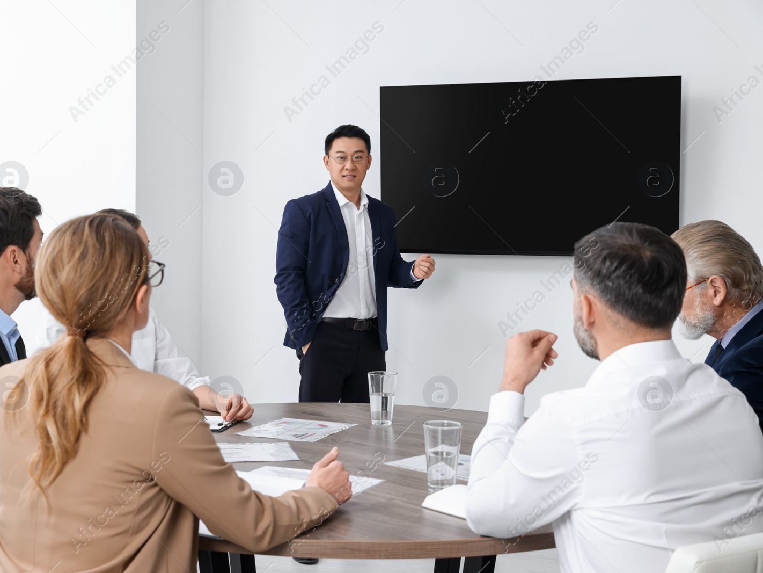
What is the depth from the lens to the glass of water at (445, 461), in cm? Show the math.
Edges: (441, 420), (447, 486)
Real size parallel to the image plane ≈ 14.3 cm
Size in the image = √((447 - 441)² + (486 - 420)²) = 66 px
Focal length ≈ 720 px
Depth = focal length · real size / size in the image = 720 · 14.3 / 66 = 156.0 cm
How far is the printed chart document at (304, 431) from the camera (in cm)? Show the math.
Edges: (237, 433), (356, 424)
Real size parallel to the image plane ≈ 34.4 cm
Size in the image = √((356 - 237)² + (433 - 424)²) = 119 px
Depth = focal length · real size / size in the image = 720 · 34.4 / 119 = 208.1 cm
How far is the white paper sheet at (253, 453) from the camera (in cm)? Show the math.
Edges: (221, 452), (294, 451)
Real size parallel to the image plane ≈ 18.5 cm
Size in the image = √((294 - 221)² + (452 - 451)²) = 73 px
Depth = focal length · real size / size in the image = 720 · 18.5 / 73 = 182.5 cm
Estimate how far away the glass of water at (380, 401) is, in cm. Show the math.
Edges: (382, 371), (379, 425)
Real size parallel to the image plane ≈ 15.9 cm
Size in the image = √((382 - 379)² + (425 - 371)²) = 54 px
Depth = focal length · real size / size in the image = 720 · 15.9 / 54 = 212.0 cm
